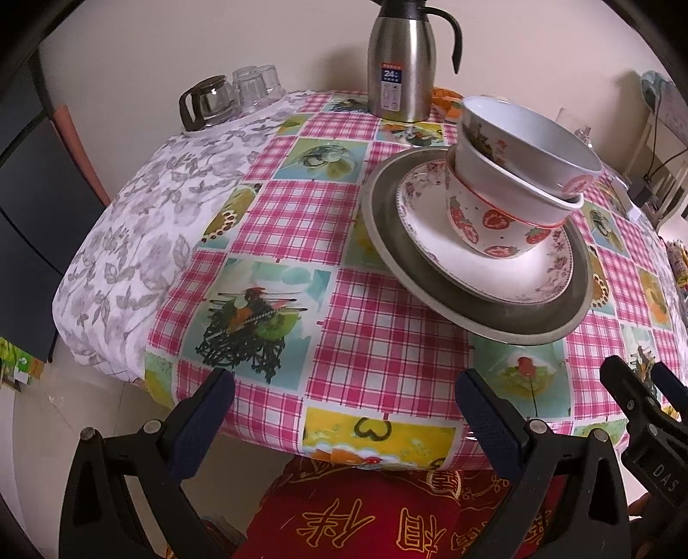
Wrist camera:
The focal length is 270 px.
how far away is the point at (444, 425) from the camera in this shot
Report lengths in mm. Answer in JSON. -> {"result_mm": 169}
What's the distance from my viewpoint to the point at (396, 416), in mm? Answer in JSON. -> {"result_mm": 175}
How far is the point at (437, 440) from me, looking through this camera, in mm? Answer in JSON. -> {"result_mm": 166}
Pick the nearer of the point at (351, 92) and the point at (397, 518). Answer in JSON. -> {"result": "point at (397, 518)"}
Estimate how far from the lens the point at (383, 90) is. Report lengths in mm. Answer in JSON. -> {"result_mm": 359}
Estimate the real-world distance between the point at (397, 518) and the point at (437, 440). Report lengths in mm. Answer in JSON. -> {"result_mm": 77}
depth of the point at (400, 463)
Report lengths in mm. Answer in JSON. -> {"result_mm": 169}
